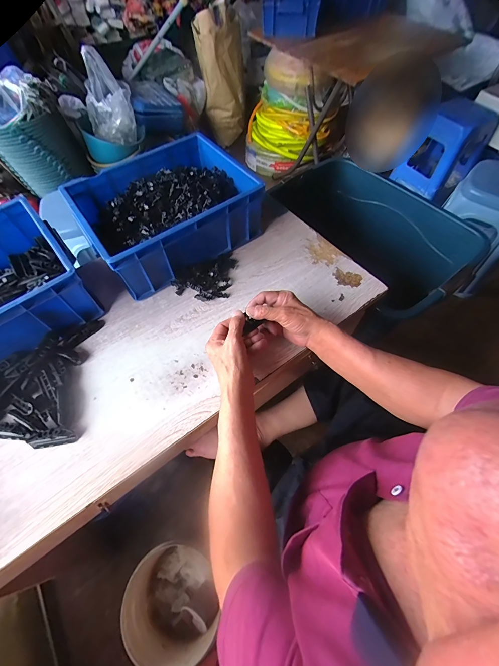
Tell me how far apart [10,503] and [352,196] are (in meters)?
1.106

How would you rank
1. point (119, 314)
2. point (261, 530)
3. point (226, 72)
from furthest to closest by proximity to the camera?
point (226, 72) > point (119, 314) > point (261, 530)

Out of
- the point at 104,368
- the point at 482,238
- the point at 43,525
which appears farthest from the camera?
the point at 482,238

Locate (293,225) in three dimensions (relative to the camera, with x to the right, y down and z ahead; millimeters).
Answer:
(109, -262, 687)

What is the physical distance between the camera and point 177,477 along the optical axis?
1053 mm

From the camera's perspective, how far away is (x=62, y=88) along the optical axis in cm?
141.9

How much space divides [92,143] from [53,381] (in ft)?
4.557

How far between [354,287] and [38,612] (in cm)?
130.3

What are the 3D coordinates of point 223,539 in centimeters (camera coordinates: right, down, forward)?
(-3.2, 25.8, 35.1)

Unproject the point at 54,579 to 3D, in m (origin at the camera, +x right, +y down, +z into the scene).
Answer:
(-0.621, 0.786, 0.894)

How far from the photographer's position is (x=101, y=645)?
875 mm

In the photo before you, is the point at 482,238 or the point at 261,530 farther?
the point at 482,238

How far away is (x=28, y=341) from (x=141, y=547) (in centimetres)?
90.9

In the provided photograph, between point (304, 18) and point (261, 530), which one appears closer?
point (261, 530)

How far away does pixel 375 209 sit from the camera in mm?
895

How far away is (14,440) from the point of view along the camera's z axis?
44.6 centimetres

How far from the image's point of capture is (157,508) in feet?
3.370

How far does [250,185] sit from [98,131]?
4.036ft

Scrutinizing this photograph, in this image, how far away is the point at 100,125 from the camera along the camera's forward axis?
4.331 ft

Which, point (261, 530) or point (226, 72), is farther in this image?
point (226, 72)

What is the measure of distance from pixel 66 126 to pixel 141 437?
59.82 inches

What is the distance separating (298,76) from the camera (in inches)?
69.05

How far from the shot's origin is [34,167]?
4.146ft
